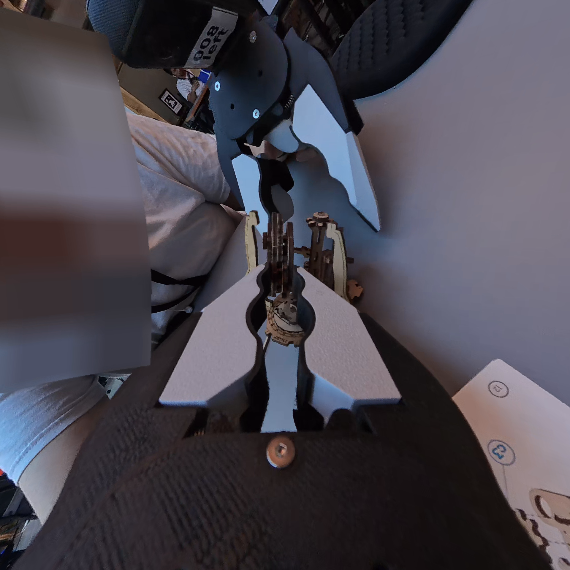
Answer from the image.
Where along the depth axis is the point at x=297, y=113, counting from the camera (mm)? Tell me briefly. That's 161 mm.
Of the point at x=430, y=271 and the point at x=146, y=77, which sits deeper in the scene? Tell me briefly. It would be the point at x=146, y=77.
With the point at x=522, y=443 as zero, what's the depth of the model at x=327, y=262 (mm)? Tell me briefly. My estimate is 65 mm.
